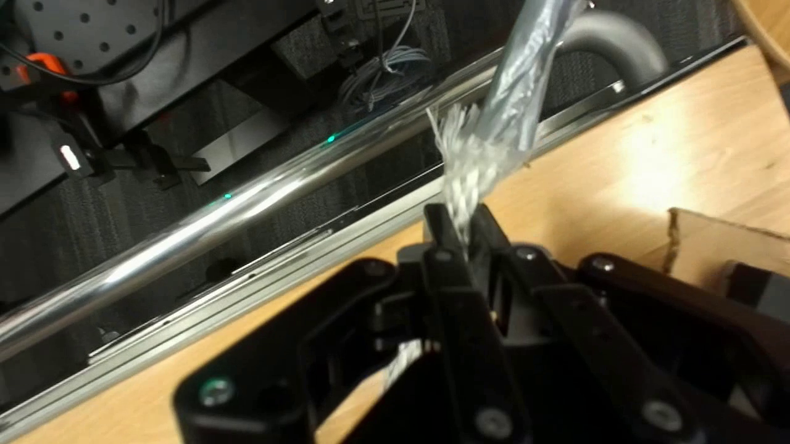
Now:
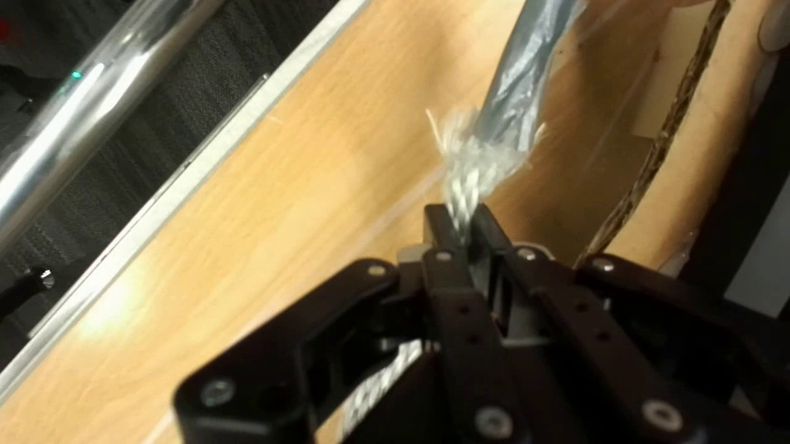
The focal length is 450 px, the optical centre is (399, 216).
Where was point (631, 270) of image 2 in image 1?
on the gripper
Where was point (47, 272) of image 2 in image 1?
hidden
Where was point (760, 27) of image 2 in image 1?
hidden
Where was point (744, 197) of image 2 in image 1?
out of view
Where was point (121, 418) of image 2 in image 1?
out of view
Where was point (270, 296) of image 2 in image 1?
hidden
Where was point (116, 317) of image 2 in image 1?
[166, 378]
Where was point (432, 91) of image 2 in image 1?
hidden
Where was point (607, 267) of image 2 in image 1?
on the gripper
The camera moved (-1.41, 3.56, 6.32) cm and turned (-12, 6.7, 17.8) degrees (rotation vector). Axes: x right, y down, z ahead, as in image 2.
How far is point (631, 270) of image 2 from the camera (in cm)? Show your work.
In image 1: it moves with the camera, so can't triangulate
Estimated depth ≈ 12.2 cm
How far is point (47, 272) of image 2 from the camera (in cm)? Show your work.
In image 1: hidden, so can't triangulate
Estimated depth ≈ 99.2 cm
